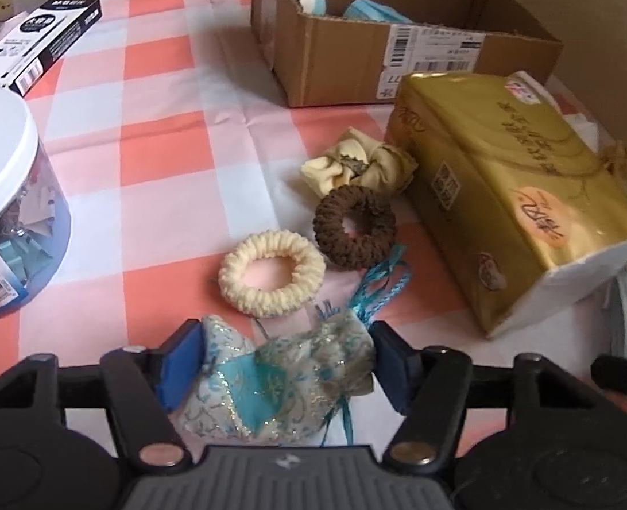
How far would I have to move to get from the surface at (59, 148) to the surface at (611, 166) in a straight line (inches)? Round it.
15

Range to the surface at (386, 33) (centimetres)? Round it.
23

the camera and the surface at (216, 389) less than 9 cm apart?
no

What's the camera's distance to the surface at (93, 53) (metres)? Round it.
0.30

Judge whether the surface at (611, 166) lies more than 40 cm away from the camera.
no

